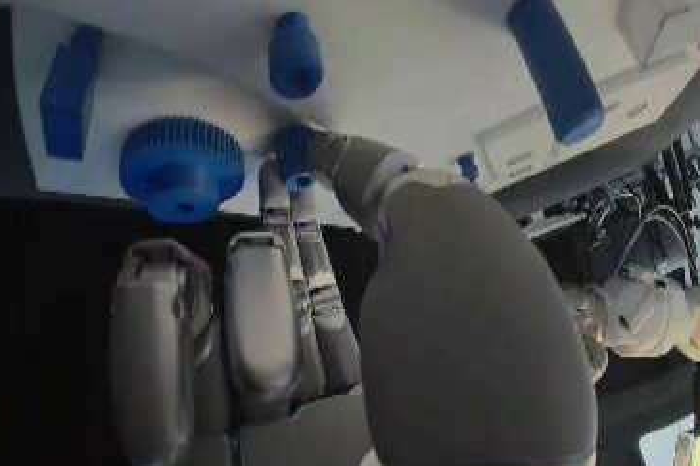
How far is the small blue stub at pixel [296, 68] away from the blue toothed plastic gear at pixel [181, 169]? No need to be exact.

They're about 7 centimeters apart.

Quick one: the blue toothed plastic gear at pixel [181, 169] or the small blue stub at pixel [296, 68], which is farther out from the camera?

That would be the blue toothed plastic gear.

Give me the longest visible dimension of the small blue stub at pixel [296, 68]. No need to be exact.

It's about 2 centimeters long.

